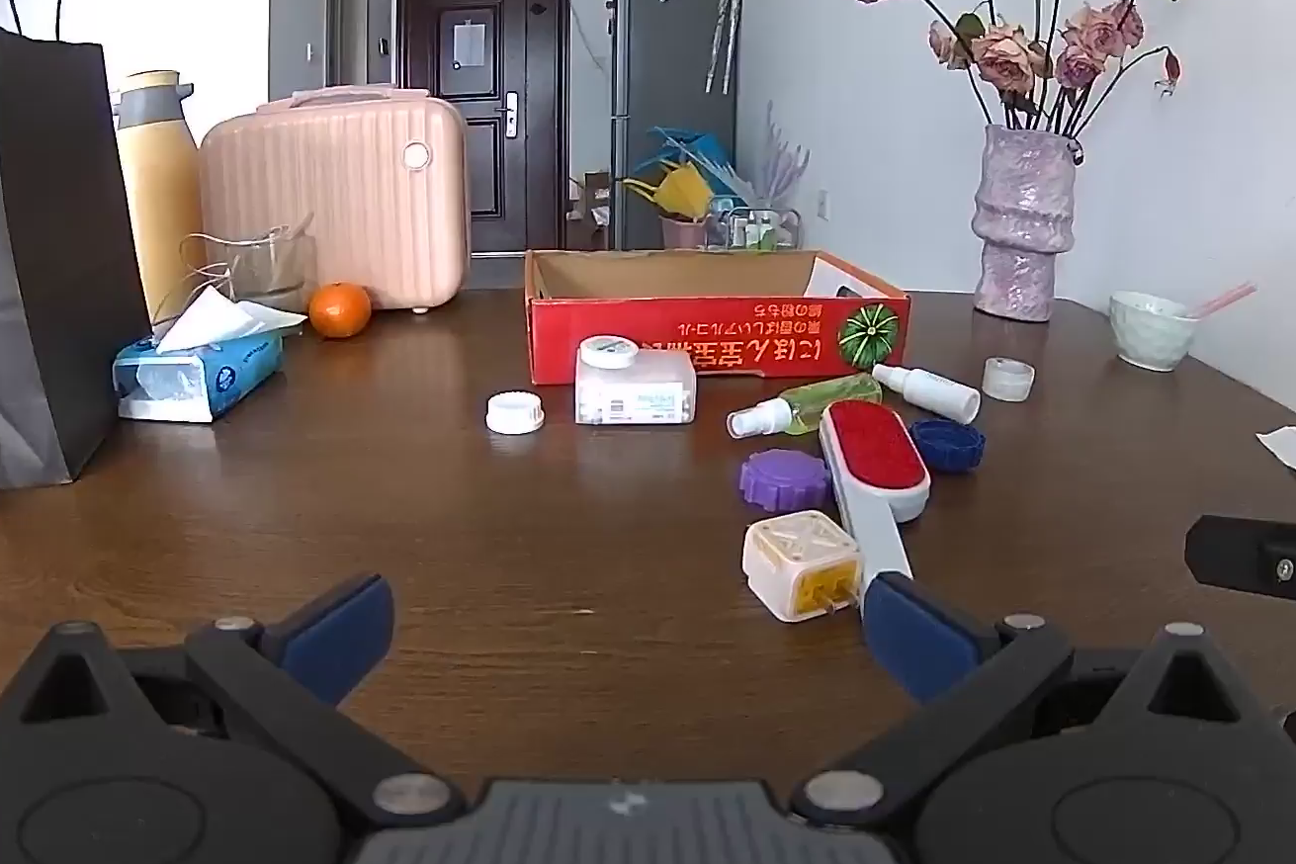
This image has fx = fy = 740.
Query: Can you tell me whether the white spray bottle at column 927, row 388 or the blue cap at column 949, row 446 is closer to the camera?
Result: The blue cap.
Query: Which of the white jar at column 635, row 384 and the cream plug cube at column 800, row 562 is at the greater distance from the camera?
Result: The white jar.
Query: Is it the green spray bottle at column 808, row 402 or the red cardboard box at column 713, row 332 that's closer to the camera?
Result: The green spray bottle.
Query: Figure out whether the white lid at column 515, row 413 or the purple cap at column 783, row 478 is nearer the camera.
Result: The purple cap.
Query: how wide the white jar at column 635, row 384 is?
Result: Roughly 0.054 m.
